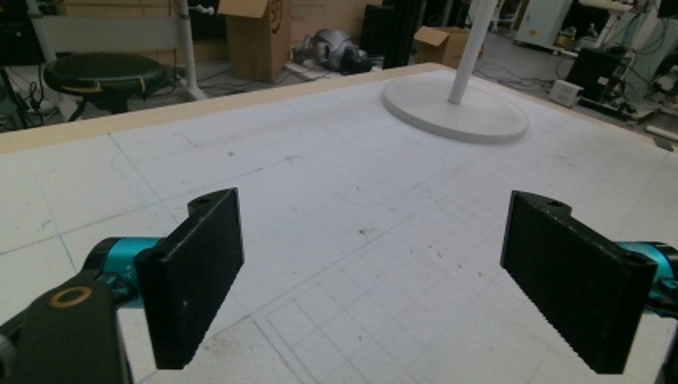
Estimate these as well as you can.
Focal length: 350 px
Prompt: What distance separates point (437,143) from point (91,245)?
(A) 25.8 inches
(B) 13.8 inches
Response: B

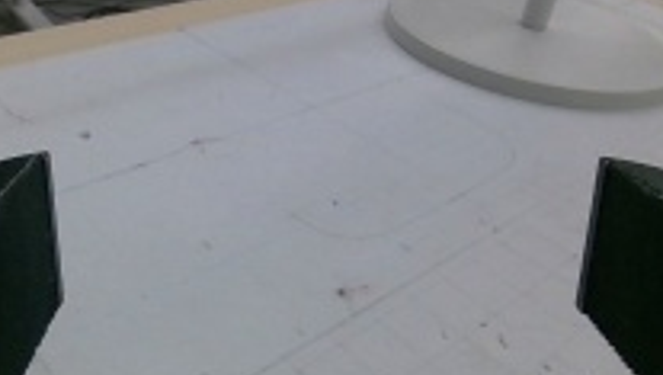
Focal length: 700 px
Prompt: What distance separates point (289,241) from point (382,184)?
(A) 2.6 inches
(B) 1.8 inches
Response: A

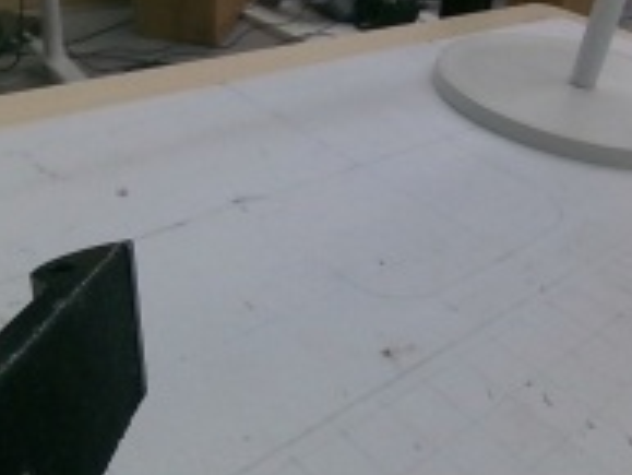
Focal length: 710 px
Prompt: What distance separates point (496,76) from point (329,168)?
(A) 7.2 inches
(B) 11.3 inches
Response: A

